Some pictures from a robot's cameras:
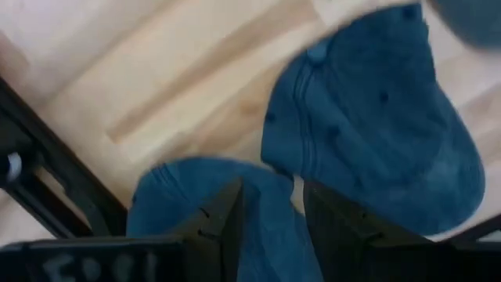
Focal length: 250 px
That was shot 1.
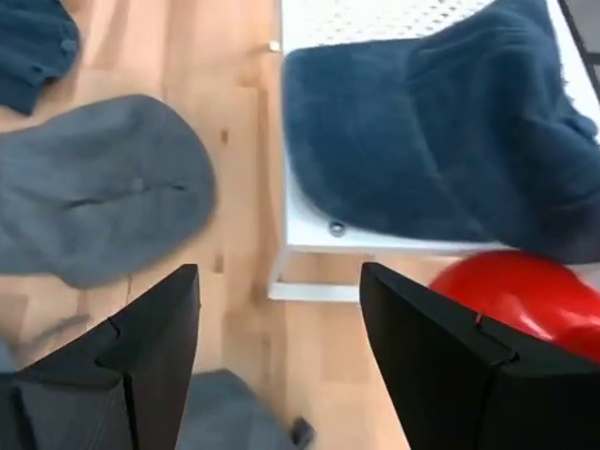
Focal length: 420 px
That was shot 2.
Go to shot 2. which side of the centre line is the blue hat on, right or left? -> Right.
